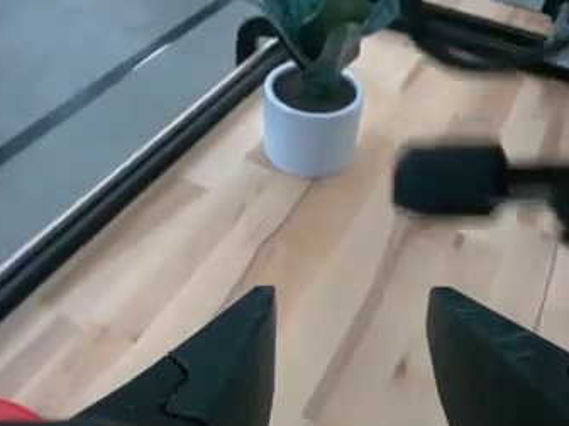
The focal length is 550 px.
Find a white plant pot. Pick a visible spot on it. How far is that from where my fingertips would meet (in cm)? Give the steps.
Where the fingertips would meet: at (355, 310), depth: about 11.0 cm
White plant pot: at (309, 139), depth: about 50.5 cm
Forward = object depth - fingertip depth = 50.5 - 11.0 = 39.5 cm
Right of the fingertips: about -0.6 cm
Down from the fingertips: about -8.8 cm
Total distance = sqrt(forward^2 + right^2 + down^2) = sqrt(39.5^2 + (-0.6)^2 + (-8.8)^2) = 40.5 cm
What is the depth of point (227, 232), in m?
0.482
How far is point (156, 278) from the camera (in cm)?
44.2
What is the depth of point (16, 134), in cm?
195.0
